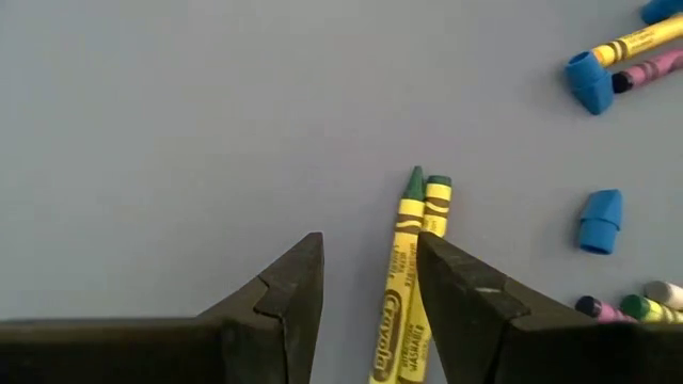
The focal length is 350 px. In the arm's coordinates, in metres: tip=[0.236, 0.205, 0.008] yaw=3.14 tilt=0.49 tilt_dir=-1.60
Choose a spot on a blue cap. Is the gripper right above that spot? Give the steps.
Blue cap: at (601, 217)
Where the gripper would land: (368, 247)
Offset right in the image ≈ 0.084 m
Offset up in the image ≈ 0.011 m
Image right, in the arm's axes = (cos(yaw), sin(yaw)) = (cos(3.14), sin(3.14)) = (-1.000, 0.002)
Image up, in the arm's axes = (-sin(yaw), cos(yaw)) = (-0.002, -1.000)
Move = offset right * image right + offset up * image up = 0.084 * (-1.000, 0.002) + 0.011 * (-0.002, -1.000) = (-0.084, -0.011) m
Target = tip + move = (0.236, 0.205) + (-0.084, -0.011) = (0.152, 0.194) m
Distance to move = sqrt((-0.084)^2 + (-0.011)^2) = 0.085 m
Lined up (within 0.02 m)? 0.085 >= 0.02, so no
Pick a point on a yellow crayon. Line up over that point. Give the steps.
Yellow crayon: at (411, 207)
Where the gripper would land: (368, 247)
Offset right in the image ≈ 0.015 m
Offset up in the image ≈ 0.014 m
Image right, in the arm's axes = (cos(yaw), sin(yaw)) = (cos(3.14), sin(3.14)) = (-1.000, 0.002)
Image up, in the arm's axes = (-sin(yaw), cos(yaw)) = (-0.002, -1.000)
Move = offset right * image right + offset up * image up = 0.015 * (-1.000, 0.002) + 0.014 * (-0.002, -1.000) = (-0.015, -0.014) m
Target = tip + move = (0.236, 0.205) + (-0.015, -0.014) = (0.221, 0.191) m
Distance to move = sqrt((-0.015)^2 + (-0.014)^2) = 0.021 m
Lined up already (within 0.02 m)? 0.021 >= 0.02, so no
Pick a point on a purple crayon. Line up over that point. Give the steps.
Purple crayon: at (663, 64)
Where the gripper would land: (368, 247)
Offset right in the image ≈ 0.116 m
Offset up in the image ≈ 0.070 m
Image right, in the arm's axes = (cos(yaw), sin(yaw)) = (cos(3.14), sin(3.14)) = (-1.000, 0.002)
Image up, in the arm's axes = (-sin(yaw), cos(yaw)) = (-0.002, -1.000)
Move = offset right * image right + offset up * image up = 0.116 * (-1.000, 0.002) + 0.070 * (-0.002, -1.000) = (-0.116, -0.070) m
Target = tip + move = (0.236, 0.205) + (-0.116, -0.070) = (0.120, 0.135) m
Distance to move = sqrt((-0.116)^2 + (-0.070)^2) = 0.135 m
Lined up already (within 0.02 m)? 0.135 >= 0.02, so no
